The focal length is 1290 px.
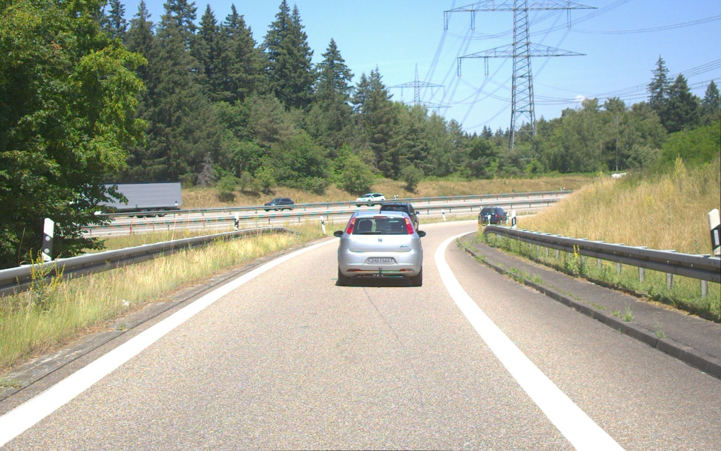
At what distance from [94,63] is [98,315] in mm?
12878

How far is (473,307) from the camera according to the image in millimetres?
20013

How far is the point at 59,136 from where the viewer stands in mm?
27645

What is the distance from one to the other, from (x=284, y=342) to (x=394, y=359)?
78.1 inches

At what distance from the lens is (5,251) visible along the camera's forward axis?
26740 millimetres

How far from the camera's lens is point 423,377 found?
1183cm

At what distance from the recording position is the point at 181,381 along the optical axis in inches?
446

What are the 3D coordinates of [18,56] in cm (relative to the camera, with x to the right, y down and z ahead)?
(-549, -264, 2078)

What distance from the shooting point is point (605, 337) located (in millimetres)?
15481

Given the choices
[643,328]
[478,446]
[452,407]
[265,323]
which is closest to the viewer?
[478,446]

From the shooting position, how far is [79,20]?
28078mm

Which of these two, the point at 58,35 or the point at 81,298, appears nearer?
the point at 81,298

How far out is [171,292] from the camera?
2164 cm

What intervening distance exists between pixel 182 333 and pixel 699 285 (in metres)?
8.18

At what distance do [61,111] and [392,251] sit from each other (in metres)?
8.61

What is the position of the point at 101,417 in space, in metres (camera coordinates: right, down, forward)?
(-1.88, 1.43, 9.45)

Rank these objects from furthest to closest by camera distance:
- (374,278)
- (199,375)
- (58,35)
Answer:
1. (58,35)
2. (374,278)
3. (199,375)

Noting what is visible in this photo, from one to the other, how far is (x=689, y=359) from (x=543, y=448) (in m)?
5.26

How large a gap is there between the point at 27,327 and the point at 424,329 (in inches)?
220

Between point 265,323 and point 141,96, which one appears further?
point 141,96

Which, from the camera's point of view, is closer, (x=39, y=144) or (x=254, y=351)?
(x=254, y=351)

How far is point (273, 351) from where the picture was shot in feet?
45.2

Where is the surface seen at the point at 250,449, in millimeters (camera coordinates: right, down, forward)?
(-689, 1451, 8236)
